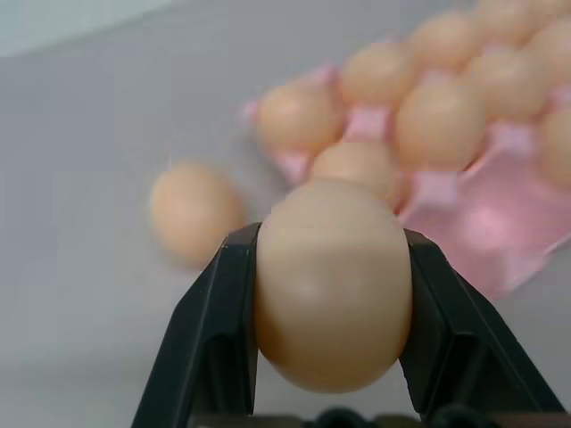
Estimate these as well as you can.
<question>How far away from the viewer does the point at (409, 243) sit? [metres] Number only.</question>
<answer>0.082</answer>
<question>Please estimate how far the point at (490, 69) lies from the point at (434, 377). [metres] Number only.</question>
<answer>0.147</answer>
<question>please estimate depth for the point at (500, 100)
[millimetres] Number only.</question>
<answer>156</answer>
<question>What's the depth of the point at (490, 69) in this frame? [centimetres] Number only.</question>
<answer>15.6</answer>
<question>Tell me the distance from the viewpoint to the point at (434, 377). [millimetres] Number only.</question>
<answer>65</answer>
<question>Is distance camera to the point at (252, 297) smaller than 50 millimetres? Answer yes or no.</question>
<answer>no</answer>
